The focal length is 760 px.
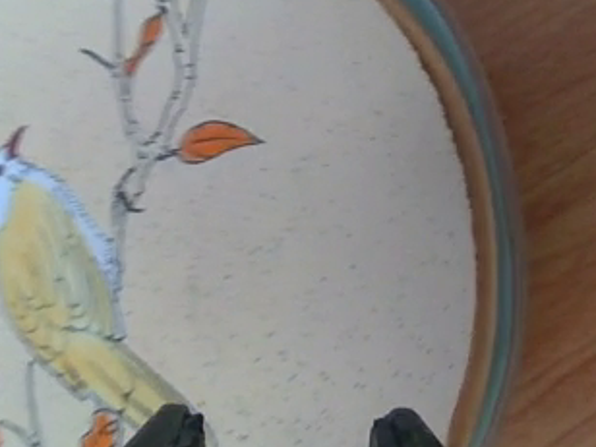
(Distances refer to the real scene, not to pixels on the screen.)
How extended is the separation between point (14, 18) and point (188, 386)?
111mm

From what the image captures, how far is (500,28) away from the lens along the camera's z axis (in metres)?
0.183

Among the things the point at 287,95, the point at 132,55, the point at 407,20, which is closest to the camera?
the point at 407,20

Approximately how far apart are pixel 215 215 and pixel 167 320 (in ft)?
0.088

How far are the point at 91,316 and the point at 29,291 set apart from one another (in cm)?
2.2

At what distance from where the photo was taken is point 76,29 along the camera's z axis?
7.72 inches

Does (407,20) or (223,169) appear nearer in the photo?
(407,20)

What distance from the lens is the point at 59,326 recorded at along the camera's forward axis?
190 mm

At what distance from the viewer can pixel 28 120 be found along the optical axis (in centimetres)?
20.2

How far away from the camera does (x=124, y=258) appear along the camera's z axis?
183 millimetres

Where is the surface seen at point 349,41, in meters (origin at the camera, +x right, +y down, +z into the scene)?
(0.010, -0.037, 0.152)

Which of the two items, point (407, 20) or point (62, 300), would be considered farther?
point (62, 300)

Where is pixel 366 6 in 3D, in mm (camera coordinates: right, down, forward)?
(13, -42, 146)

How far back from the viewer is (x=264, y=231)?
0.165 metres

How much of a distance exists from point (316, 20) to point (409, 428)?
0.321 ft

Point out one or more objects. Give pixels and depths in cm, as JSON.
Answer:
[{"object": "cream plate", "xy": [149, 244], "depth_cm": 18.0}]

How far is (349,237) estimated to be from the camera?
154mm

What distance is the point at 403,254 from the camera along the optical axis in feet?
0.472
